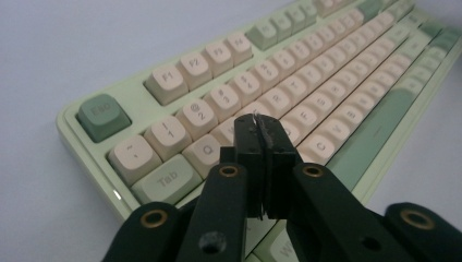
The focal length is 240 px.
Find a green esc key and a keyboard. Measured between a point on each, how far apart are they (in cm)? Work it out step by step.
Green esc key: at (102, 117), depth ≈ 10.9 cm
Keyboard: at (337, 64), depth ≈ 17.7 cm
Offset in the image plane ≈ 14.5 cm
Depth offset = 17.7 - 10.9 = 6.8 cm
Total distance = sqrt(offset in the image plane^2 + depth offset^2) = sqrt(14.5^2 + 6.8^2) = 16.0 cm
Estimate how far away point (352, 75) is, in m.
0.17
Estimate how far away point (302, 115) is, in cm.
14.2
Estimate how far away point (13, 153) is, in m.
0.13
